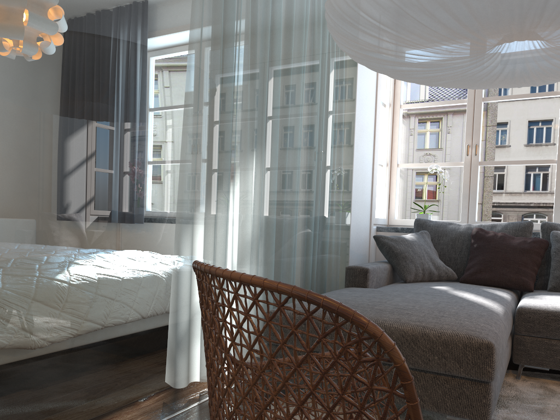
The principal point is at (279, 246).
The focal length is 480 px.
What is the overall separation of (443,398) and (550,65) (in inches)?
53.6

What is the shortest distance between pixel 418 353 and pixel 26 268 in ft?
4.51

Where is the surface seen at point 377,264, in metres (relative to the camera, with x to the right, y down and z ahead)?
(0.64, 0.12, 3.18)

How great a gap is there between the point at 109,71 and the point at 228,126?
27.1 inches

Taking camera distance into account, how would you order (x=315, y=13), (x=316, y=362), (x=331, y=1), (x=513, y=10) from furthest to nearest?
(x=315, y=13)
(x=331, y=1)
(x=513, y=10)
(x=316, y=362)

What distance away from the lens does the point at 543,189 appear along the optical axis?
173 feet

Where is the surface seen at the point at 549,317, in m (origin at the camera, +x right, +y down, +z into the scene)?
(1.39, 0.37, 2.49)

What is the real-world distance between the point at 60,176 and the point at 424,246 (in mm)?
2583

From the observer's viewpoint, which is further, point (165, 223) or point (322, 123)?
point (322, 123)

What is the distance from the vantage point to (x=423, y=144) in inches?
2371

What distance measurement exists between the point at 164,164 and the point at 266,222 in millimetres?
804

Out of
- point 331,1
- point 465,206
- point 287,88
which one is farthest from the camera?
point 465,206

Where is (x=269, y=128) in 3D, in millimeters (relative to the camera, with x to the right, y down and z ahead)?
(-53, -613, 2510)

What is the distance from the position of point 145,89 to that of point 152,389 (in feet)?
3.66

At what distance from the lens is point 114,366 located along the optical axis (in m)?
1.68

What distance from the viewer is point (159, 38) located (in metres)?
1.78

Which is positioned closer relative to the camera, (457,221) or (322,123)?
(322,123)

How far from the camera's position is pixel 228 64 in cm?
217

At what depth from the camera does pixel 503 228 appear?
135 inches

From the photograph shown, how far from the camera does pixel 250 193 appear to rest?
7.82 feet

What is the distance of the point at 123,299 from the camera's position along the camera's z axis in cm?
170

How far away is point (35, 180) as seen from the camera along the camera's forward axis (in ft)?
4.54

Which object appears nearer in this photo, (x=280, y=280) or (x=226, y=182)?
(x=226, y=182)
